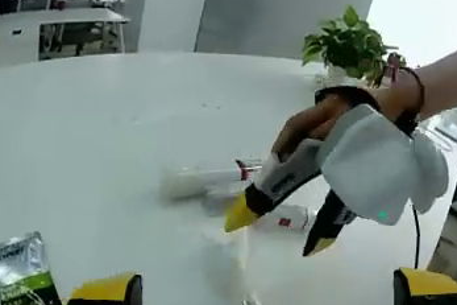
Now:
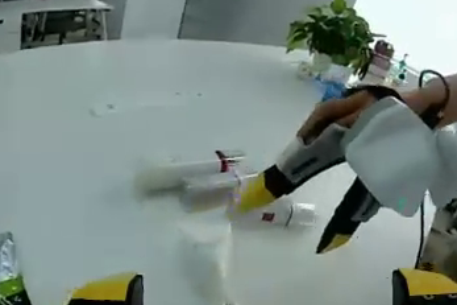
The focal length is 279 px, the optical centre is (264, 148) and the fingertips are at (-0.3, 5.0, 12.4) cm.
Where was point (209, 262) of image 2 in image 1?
[231, 263]
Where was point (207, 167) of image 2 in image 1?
[227, 175]
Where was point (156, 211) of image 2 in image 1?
[179, 216]
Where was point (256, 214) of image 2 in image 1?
[271, 220]
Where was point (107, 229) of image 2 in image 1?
[132, 231]
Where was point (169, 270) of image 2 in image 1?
[192, 271]
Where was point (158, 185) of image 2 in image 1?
[181, 192]
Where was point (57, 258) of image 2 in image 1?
[82, 257]
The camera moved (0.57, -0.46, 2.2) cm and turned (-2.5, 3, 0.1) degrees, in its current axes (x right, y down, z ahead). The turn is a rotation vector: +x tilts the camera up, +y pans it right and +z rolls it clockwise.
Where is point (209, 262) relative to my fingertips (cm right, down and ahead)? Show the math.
Same point in image 1: (231, 263)
Lens distortion: large, but it mostly cancels out here
With the camera's turn undone = (231, 263) rotated by (2.5, -3, -0.1) degrees = (217, 250)
Disparity in y = 250 − 262 = -12 px
Pixels from centre = 250 − 148 = 102 px
Depth = (focal length × move down − pixels from centre × move ahead) ÷ disparity = (279 × (-0.46) − 102 × 2.2) ÷ (-12) = (-128.34 − 224.4) ÷ (-12) = -352.74 ÷ (-12) = 29.4 cm
Right of the camera ≈ -6.2 cm
Down from the camera ≈ 12.8 cm
From the fingertips = (right, down, depth) − fingertips = (-6.2, 12.8, 29.4) − (-0.3, 5.0, 12.4) = (-5.9, 7.8, 17.0) cm
Between the fingers? no
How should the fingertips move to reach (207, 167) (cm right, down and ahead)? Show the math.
Same point in image 1: (227, 175)
Lens distortion: small
With the camera's turn undone = (227, 175) rotated by (2.5, -3, -0.1) degrees = (212, 163)
Disparity in x = 212 − 207 = 5 px, too small to triangulate
Estimated depth ≈ 37.9 cm
Right of the camera = (x − centre x) × depth ÷ focal length = (207 − 264) × 37.9 ÷ 279 = -7.7 cm
Down from the camera = (y − centre y) × depth ÷ focal length = (167 − 148) × 37.9 ÷ 279 = 2.6 cm
From the fingertips = (right, down, depth) − fingertips = (-7.7, 2.6, 37.9) − (-0.3, 5.0, 12.4) = (-7.4, -2.4, 25.5) cm
Between the fingers? no
